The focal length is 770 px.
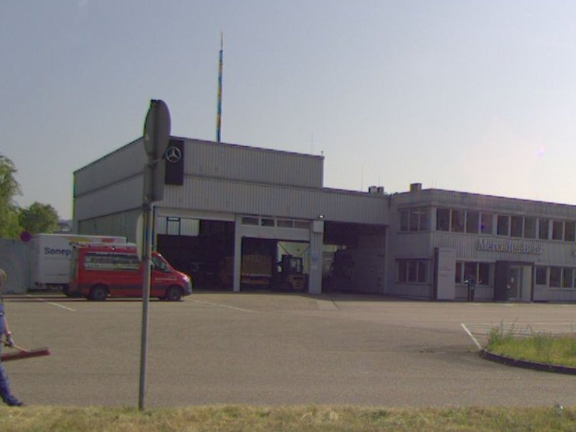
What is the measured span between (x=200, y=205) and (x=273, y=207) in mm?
4396

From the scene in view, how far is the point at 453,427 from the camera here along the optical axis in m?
6.94

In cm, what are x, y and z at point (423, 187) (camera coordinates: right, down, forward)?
(833, -174, 4711)

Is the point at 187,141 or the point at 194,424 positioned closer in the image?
the point at 194,424

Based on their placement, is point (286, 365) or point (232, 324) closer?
point (286, 365)

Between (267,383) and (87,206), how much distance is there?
1944 inches

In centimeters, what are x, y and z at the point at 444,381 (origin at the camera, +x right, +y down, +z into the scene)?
(252, 256, 1211)

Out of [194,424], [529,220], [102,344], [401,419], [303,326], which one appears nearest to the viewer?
[194,424]

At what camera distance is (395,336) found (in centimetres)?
2010

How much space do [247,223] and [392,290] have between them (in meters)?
10.3

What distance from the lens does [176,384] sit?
11.2 meters

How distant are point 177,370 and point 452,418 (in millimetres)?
6359

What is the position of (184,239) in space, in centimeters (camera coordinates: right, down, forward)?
(-862, 205, 6846)

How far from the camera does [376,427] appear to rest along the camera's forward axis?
6.80 m

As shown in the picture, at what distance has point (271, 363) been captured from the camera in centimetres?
1389

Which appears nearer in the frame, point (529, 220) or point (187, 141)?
point (187, 141)

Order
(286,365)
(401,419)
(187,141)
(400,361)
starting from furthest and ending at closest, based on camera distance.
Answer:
(187,141)
(400,361)
(286,365)
(401,419)

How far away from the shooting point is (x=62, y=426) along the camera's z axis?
669 cm

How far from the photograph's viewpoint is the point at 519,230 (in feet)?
163

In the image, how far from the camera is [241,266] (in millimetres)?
50588

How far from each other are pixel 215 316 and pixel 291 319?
2338 mm

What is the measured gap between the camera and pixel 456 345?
59.7ft

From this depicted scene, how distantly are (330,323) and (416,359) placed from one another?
8348mm
